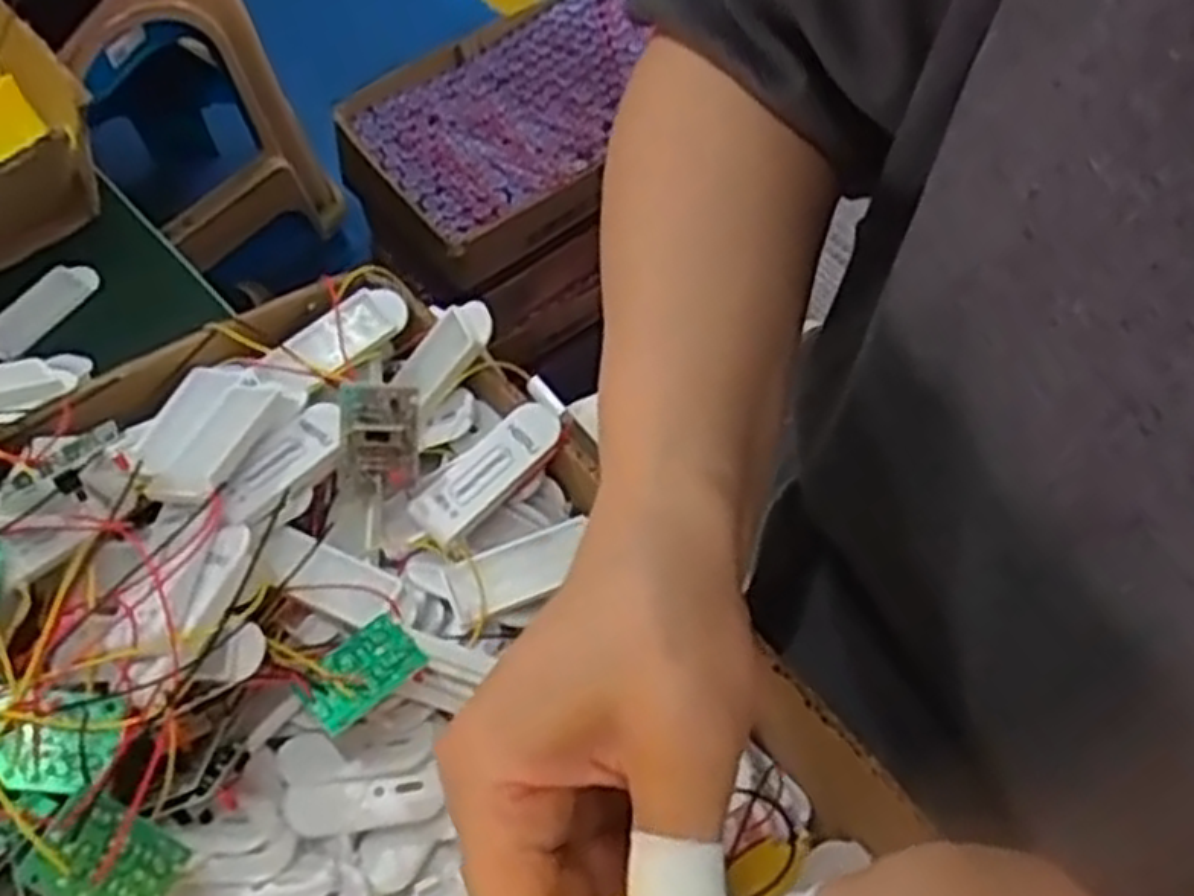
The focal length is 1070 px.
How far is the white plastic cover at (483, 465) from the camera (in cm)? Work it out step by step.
Opposite edges: (423, 531), (557, 415)
True span ≈ 5.9 cm
Span in pixels = √((557 − 423)² + (531 − 415)²) = 177 px
Distance from the camera = focal length × true span ÷ span in pixels = 1070 × 5.9 ÷ 177 = 35.7 cm
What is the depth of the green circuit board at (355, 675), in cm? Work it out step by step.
Opposite edges: (310, 714), (409, 635)
True span ≈ 3.8 cm
Span in pixels = √((409 − 310)² + (714 − 635)²) = 127 px
Distance from the camera = focal length × true span ÷ span in pixels = 1070 × 3.8 ÷ 127 = 32.0 cm
